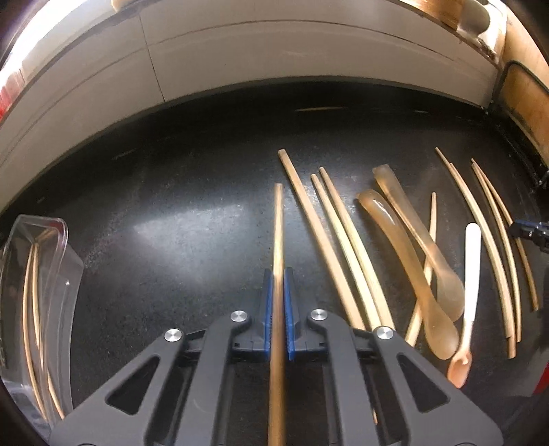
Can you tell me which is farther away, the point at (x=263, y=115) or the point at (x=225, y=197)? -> the point at (x=263, y=115)
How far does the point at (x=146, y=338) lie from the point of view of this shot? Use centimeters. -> about 11.0 cm
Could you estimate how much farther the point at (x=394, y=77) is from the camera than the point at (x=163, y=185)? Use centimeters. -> about 4.0 cm
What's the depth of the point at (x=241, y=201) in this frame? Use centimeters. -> about 16.4 cm
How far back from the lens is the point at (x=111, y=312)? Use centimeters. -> about 11.7 cm
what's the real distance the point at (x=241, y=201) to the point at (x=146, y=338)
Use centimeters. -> about 12.7 cm
